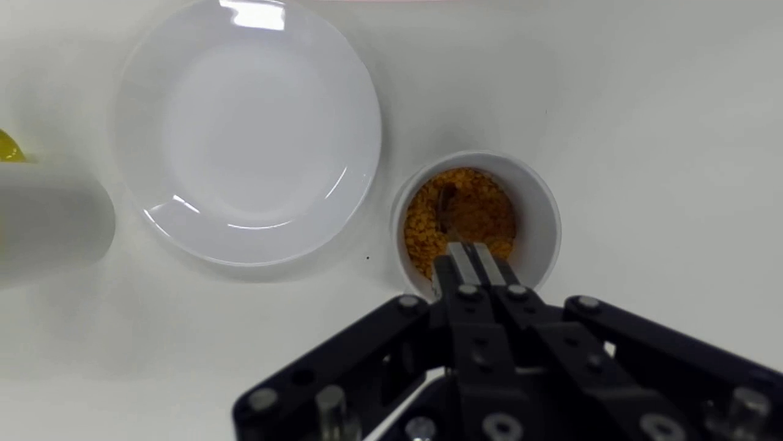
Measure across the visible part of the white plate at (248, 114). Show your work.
Real size ≈ 18.9 cm
Edge pixels: (114, 132), (380, 132)
Apparent size = 380 - 114 = 266 px
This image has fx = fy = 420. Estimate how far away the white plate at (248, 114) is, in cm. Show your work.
Distance = focal length * real size / apparent size = 420 * 18.9 / 266 = 29.8 cm
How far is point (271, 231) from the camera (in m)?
0.310
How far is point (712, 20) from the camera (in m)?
0.307
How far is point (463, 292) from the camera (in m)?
0.118
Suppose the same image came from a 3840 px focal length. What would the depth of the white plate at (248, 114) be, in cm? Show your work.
Distance = focal length * real size / apparent size = 3840 * 18.9 / 266 = 272.8 cm
